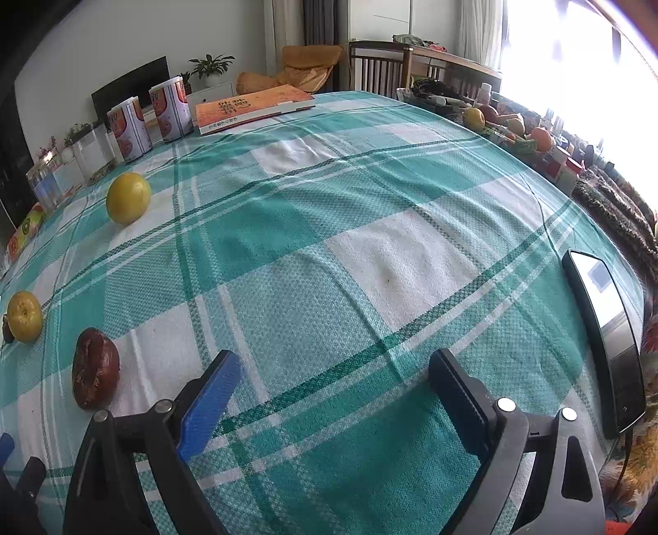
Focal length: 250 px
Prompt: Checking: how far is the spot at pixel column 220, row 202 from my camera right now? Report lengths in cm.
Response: 19.1 cm

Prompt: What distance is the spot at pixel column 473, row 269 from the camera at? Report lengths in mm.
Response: 144 mm

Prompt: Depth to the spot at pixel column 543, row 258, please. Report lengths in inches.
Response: 5.9 in

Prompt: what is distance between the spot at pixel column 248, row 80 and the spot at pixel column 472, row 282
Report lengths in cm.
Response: 200.1 cm

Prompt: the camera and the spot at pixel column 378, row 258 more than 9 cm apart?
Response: yes

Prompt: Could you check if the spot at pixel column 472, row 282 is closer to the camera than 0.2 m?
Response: yes

